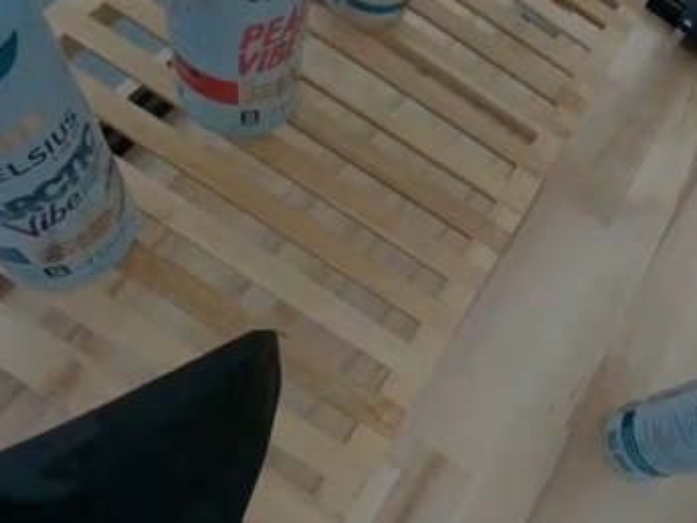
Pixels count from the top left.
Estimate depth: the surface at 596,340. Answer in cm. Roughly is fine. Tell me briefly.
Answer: The surface at 596,340 lies at roughly 50 centimetres from the camera.
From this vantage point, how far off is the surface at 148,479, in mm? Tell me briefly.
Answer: Looking through the camera, the surface at 148,479 is about 73 millimetres away.
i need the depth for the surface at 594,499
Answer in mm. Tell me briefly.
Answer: The estimated depth of the surface at 594,499 from the camera is 455 millimetres.
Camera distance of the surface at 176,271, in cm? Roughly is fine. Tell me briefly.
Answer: The z-distance from the camera to the surface at 176,271 is 31 centimetres.
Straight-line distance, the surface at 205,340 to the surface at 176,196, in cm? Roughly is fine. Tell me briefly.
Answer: Measured point to point, the surface at 205,340 and the surface at 176,196 are 7 centimetres apart.
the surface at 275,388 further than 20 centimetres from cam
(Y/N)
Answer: N
